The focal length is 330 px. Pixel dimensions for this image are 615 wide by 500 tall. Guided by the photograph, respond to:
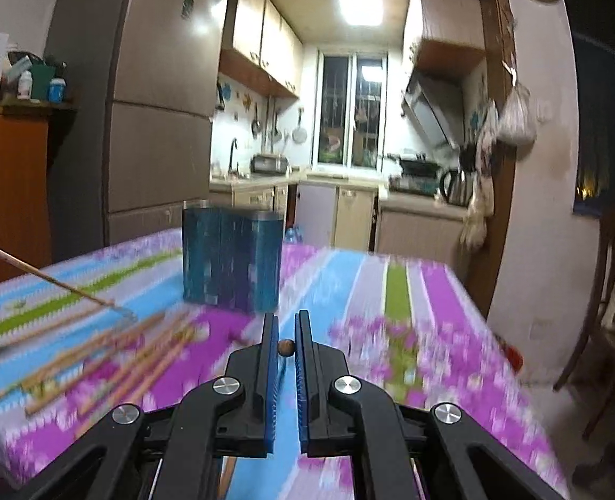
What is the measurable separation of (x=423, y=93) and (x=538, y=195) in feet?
3.833

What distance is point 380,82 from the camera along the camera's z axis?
327.5 centimetres

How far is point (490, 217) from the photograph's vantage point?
1334 millimetres

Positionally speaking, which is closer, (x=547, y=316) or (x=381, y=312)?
(x=381, y=312)

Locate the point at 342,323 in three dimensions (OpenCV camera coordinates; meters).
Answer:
(0.049, 0.100, 0.440)

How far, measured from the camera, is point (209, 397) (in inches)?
2.72

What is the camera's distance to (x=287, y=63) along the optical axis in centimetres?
277.0

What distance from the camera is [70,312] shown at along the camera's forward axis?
14.37 inches

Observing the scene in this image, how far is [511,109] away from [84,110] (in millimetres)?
1624

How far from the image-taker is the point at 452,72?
1.804 meters

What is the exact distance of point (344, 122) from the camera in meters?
3.483

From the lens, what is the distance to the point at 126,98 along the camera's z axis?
0.826m

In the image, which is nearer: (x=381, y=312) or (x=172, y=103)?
(x=381, y=312)

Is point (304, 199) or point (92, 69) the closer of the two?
point (92, 69)

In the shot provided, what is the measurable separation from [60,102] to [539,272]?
2.030 metres

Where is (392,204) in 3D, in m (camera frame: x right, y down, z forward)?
(0.430, -0.223, 1.609)

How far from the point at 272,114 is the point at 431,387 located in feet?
11.837

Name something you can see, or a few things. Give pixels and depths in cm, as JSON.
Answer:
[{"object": "loose chopsticks", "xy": [95, 369], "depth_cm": 27.0}]
